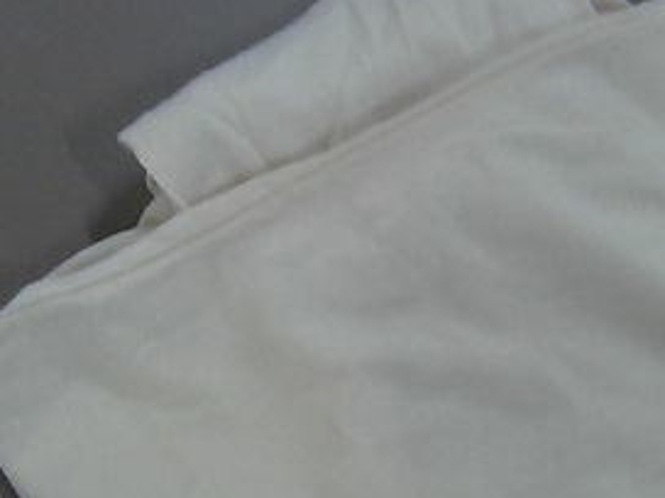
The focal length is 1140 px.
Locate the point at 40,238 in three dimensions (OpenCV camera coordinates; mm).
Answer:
(-66, -2, 263)

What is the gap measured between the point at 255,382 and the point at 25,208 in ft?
0.213

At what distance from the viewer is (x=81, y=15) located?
0.933 feet

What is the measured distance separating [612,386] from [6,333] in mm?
146

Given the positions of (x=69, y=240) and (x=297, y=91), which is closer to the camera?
(x=69, y=240)

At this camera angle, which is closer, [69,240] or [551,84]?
[69,240]

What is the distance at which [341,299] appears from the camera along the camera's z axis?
0.269 metres

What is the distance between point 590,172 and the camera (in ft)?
0.971

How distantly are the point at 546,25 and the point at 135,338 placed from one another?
0.143 metres

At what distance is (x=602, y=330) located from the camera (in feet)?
0.939

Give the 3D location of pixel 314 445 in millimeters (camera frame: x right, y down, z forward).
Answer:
(-4, 45, 260)

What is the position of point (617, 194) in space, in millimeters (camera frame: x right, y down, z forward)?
(74, -14, 297)

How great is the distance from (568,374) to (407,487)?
5.2 cm

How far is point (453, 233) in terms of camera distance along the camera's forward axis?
0.282 meters

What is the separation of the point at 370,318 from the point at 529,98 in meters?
0.074

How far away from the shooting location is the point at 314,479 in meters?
0.258

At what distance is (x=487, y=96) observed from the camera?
29.7cm

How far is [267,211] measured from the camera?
27.2cm

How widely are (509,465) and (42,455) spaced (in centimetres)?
10.9

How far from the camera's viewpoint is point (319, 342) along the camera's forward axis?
26.5 cm
